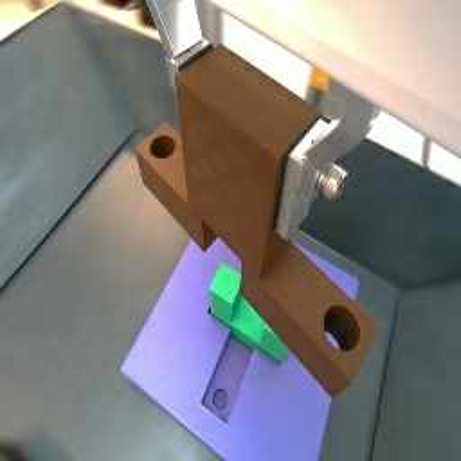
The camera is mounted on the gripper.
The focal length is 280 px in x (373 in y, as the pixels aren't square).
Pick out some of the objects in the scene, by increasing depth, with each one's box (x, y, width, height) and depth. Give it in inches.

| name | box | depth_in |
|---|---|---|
| purple square board | [122, 241, 236, 220] | 12.5 |
| green block | [209, 265, 32, 61] | 12.6 |
| green block | [259, 326, 29, 38] | 12.6 |
| green block | [230, 299, 35, 50] | 13.7 |

